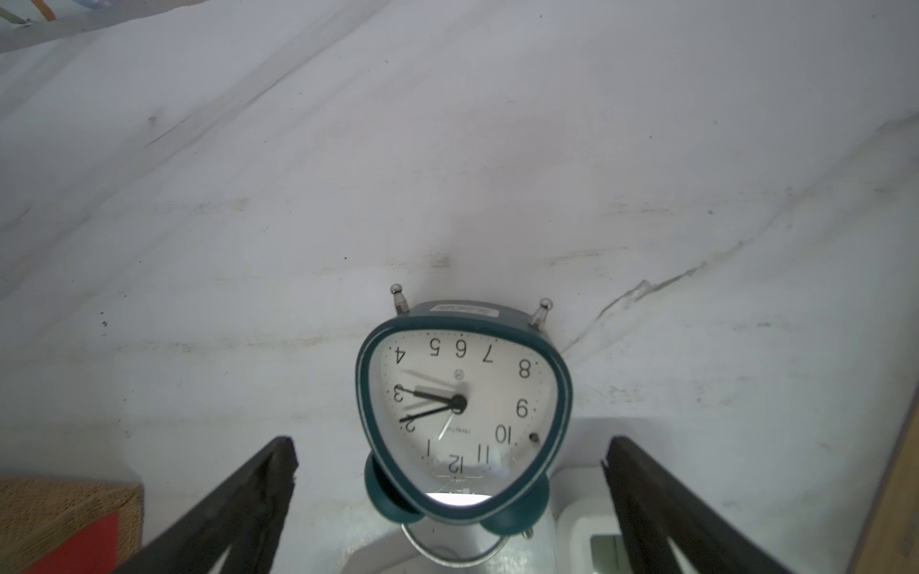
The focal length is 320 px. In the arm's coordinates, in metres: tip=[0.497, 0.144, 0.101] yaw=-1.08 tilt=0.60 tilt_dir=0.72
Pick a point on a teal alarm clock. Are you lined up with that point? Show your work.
Teal alarm clock: at (462, 413)
Spot straight below the gripper: (465, 418)
Gap right in the image ≈ -0.001 m
Gap up in the image ≈ 0.003 m
Image right, in the arm's axes = (cos(yaw), sin(yaw)) = (cos(-1.08), sin(-1.08)) = (0.471, -0.882)
Image up, in the arm's axes = (-sin(yaw), cos(yaw)) = (0.882, 0.471)
Move = gap right × image right + gap up × image up = -0.001 × (0.471, -0.882) + 0.003 × (0.882, 0.471) = (0.002, 0.002) m
New position = tip + move = (0.497, 0.144) + (0.002, 0.002) = (0.499, 0.146) m
Distance to move = √(0.002² + 0.002²) = 0.003 m
Lined up (within 0.02 m)? 0.003 < 0.02, so yes
